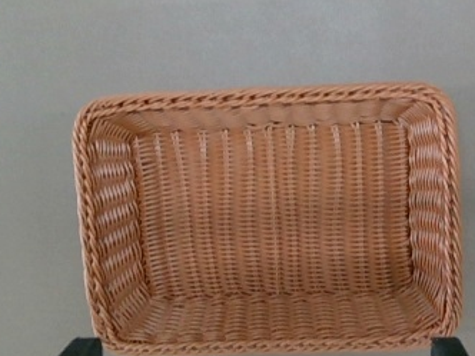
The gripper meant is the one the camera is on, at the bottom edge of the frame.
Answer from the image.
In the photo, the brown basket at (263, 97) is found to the left of the gripper.
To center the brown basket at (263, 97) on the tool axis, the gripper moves 25 millimeters to the left and 71 millimeters up.
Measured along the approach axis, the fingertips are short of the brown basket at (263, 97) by 332 millimeters.
